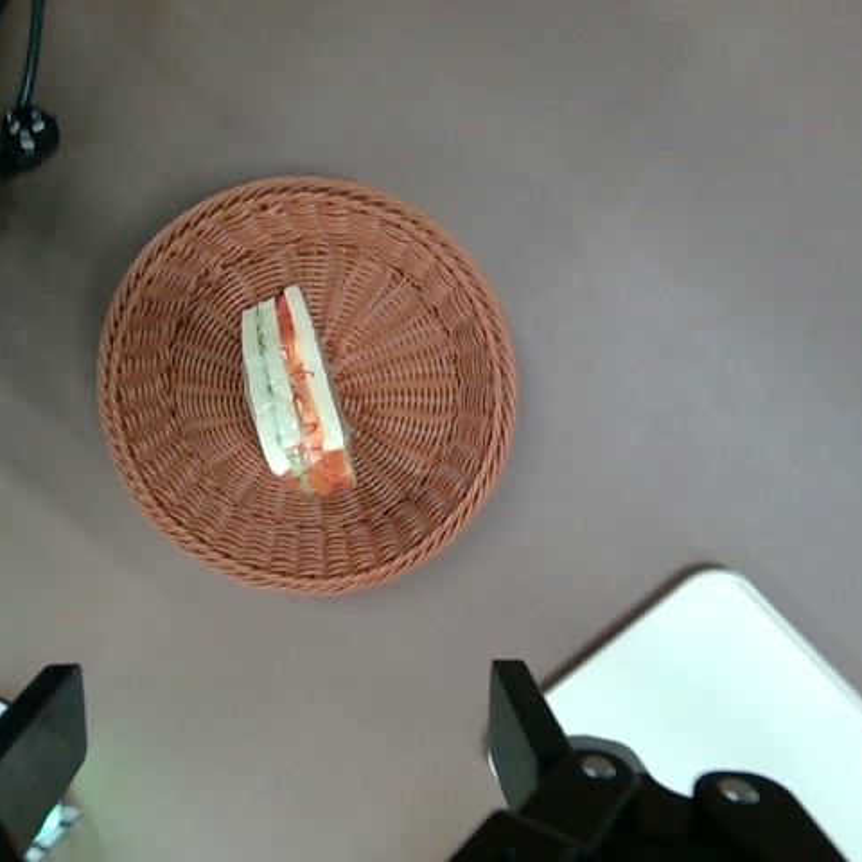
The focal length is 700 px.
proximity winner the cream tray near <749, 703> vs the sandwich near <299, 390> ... The sandwich.
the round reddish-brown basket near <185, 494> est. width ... 11.4in.
